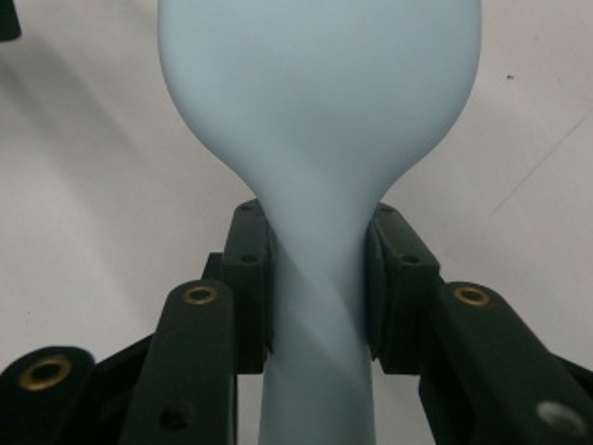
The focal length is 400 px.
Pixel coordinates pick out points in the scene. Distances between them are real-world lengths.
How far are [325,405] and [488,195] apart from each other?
146 mm

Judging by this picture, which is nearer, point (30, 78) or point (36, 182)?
point (36, 182)

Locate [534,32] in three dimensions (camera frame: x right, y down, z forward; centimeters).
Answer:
(13.4, -10.7, 23.1)

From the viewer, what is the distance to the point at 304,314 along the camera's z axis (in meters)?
0.079

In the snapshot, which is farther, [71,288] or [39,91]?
[39,91]

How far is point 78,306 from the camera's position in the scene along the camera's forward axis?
175mm

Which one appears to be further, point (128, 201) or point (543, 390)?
point (128, 201)

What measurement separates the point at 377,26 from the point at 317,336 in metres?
0.057

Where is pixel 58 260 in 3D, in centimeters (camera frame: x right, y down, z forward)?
(-11.2, 1.8, 18.5)

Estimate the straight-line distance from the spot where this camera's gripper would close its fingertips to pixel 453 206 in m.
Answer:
0.101

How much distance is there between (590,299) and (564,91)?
110mm

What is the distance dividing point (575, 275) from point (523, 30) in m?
0.145

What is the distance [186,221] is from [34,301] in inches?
3.02

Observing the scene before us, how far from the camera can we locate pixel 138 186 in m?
0.200

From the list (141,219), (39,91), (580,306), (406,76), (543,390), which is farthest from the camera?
(39,91)

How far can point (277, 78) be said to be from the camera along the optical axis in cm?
6.9

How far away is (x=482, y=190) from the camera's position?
19.0 cm

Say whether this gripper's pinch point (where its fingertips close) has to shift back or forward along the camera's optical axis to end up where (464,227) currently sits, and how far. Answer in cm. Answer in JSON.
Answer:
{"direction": "forward", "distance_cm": 7.0}

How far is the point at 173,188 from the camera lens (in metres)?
0.199

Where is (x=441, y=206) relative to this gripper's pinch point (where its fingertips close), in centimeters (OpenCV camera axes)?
(6.2, -1.4, 7.5)

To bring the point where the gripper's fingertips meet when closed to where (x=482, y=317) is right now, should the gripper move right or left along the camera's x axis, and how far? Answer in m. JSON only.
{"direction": "right", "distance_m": 0.026}

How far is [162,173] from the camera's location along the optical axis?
0.203 m

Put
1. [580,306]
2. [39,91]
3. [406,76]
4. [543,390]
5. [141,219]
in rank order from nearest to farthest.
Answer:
[543,390] < [406,76] < [580,306] < [141,219] < [39,91]

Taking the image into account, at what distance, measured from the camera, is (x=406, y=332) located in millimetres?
76

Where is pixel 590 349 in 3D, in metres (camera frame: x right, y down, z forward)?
(0.113, 0.049, 0.159)

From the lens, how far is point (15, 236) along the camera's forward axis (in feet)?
0.628
